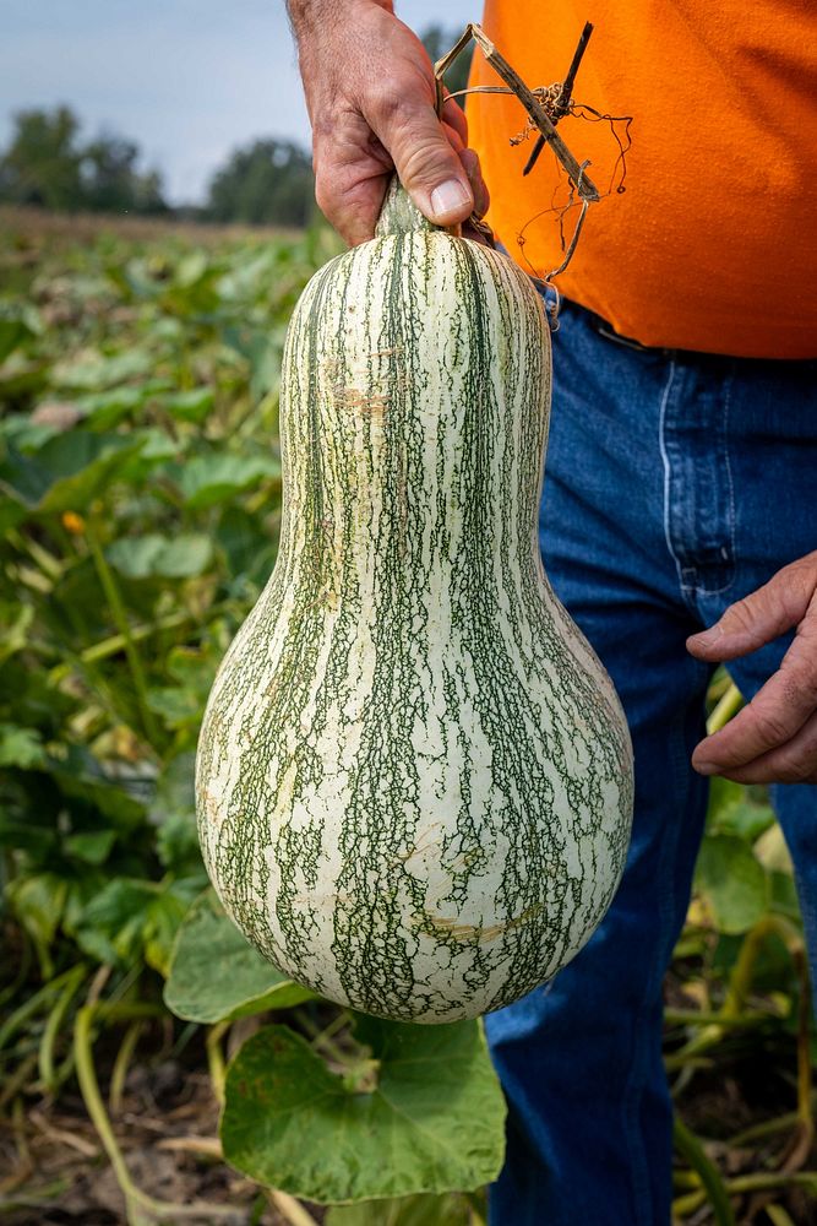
width check, the squash near column 417, row 656 vs 3.2 inches: is it wider
Yes or no?
Yes

Okay, and how long is the squash near column 417, row 656 in inches? Digits only.
16.5

